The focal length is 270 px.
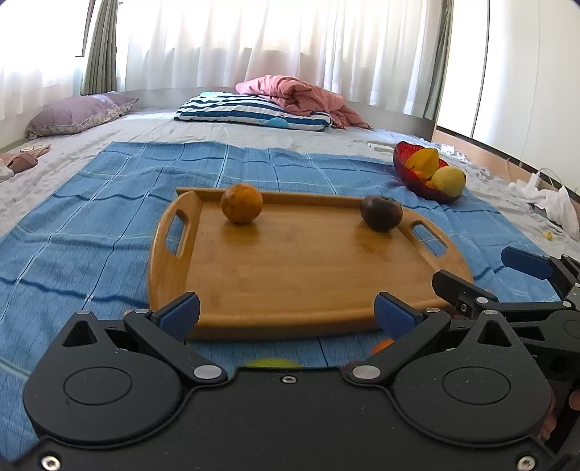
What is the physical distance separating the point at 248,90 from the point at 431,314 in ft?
4.538

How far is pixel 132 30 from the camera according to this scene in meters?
1.110

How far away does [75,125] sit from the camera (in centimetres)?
80.7

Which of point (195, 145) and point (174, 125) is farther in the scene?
point (174, 125)

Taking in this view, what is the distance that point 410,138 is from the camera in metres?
1.491

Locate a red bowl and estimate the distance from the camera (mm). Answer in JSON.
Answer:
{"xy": [405, 163], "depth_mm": 636}

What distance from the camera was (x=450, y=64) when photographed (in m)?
1.337

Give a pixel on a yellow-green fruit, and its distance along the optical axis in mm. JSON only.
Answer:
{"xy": [448, 179], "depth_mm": 552}

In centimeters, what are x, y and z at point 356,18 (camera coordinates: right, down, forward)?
(44.2, -137.5, 133.2)

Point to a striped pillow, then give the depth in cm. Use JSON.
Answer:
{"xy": [250, 112], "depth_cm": 107.1}

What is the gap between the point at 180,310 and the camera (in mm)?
112

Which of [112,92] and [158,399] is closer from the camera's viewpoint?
[158,399]

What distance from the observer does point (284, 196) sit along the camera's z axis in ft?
1.342

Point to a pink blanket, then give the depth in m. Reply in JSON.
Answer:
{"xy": [300, 94], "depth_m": 1.098}

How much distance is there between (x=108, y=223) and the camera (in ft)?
1.001

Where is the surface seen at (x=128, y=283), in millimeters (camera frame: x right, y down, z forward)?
(-156, 53, 226)

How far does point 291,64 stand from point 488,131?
1242 mm

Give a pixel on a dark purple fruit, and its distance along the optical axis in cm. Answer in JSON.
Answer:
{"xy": [381, 213], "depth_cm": 36.7}

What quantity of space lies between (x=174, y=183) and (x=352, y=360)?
38.1cm

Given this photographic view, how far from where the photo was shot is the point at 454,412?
4.0 centimetres

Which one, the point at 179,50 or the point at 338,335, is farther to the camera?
the point at 179,50

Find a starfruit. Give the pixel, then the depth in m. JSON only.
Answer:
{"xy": [426, 161], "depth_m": 0.606}

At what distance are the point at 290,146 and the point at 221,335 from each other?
0.704 meters
